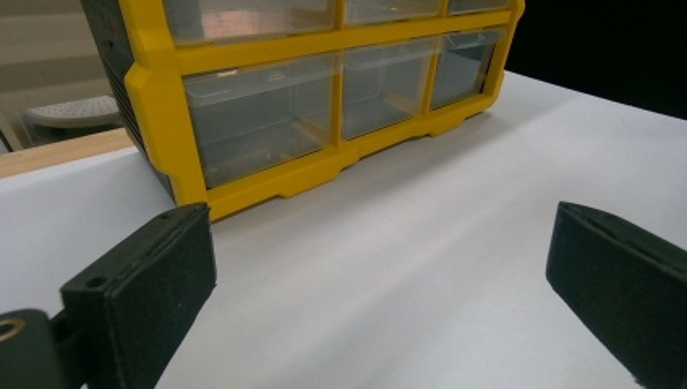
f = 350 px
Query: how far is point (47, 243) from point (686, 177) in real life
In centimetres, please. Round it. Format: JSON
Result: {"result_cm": 54}
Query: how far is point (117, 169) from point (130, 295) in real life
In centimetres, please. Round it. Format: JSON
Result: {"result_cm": 30}
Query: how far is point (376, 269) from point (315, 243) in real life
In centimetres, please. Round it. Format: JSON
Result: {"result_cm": 5}
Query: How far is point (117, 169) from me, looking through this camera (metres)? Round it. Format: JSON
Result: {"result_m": 0.31}
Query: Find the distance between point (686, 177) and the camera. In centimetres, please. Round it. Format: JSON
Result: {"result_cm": 33}
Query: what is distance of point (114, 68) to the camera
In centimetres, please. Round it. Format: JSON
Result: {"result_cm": 24}
